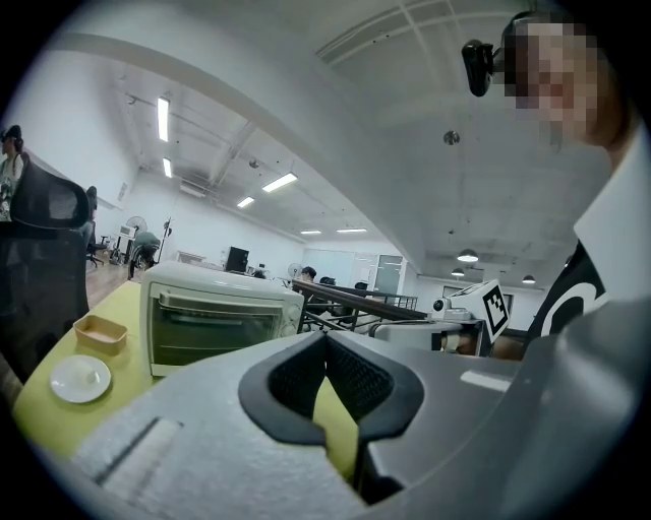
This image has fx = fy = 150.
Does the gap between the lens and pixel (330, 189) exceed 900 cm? no
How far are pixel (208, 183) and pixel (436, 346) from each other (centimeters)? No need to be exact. 641 cm
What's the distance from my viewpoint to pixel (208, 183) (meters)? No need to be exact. 4.22 m
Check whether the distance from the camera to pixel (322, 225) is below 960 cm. yes
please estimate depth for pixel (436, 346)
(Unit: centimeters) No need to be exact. 14 cm
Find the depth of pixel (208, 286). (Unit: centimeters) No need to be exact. 29 cm
